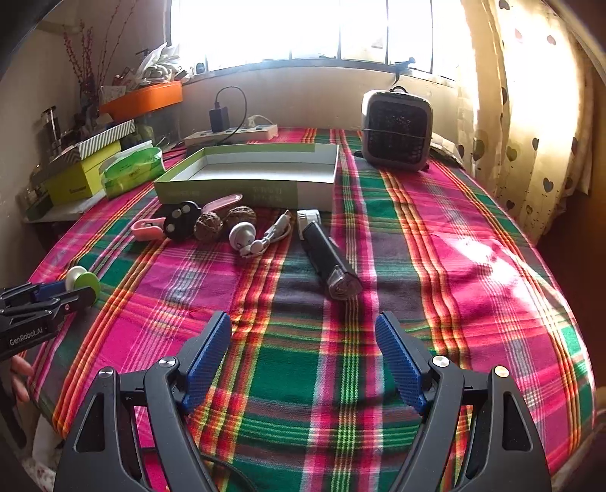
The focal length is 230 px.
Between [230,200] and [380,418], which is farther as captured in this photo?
[230,200]

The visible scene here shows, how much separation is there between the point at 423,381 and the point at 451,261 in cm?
16.7

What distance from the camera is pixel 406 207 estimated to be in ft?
0.848

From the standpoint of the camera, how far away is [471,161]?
402 mm

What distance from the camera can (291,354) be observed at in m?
0.133

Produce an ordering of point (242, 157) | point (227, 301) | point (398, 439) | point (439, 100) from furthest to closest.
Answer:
point (439, 100) → point (242, 157) → point (227, 301) → point (398, 439)

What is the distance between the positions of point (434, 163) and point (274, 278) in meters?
0.427

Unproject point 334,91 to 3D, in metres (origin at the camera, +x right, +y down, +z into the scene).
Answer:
(0.094, -0.466, 0.546)

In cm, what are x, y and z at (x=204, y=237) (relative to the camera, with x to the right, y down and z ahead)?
(-9.1, -1.5, 20.5)

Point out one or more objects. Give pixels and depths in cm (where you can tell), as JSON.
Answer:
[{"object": "tissue pack", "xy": [133, 170], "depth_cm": 33.6}, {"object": "open box", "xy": [246, 178]}, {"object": "heater", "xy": [396, 130], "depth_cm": 31.0}, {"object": "coiled earphone", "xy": [242, 236], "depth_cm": 19.5}, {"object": "disc", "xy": [182, 219], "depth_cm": 22.0}, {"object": "power strip", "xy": [231, 134], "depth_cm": 50.6}]

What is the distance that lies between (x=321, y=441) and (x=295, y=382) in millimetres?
38

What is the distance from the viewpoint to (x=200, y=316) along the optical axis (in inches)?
6.03

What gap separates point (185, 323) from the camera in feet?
0.486

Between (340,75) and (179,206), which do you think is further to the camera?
(340,75)

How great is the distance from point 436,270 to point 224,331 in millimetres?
172

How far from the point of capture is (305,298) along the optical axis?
16.5 cm

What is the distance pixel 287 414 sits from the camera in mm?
105

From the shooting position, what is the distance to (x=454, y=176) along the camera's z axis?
0.355m
